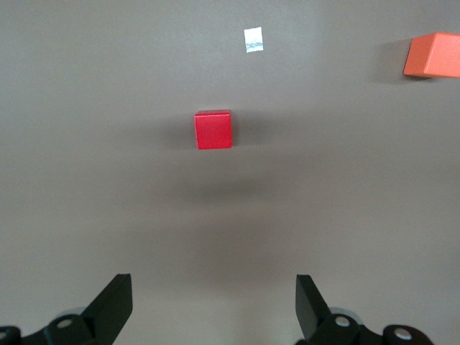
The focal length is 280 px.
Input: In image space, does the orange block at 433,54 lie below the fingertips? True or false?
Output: False.
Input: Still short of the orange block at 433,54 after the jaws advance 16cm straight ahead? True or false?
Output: True.
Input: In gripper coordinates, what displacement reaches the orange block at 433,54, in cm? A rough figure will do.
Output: 27cm right; 20cm up; 21cm forward.
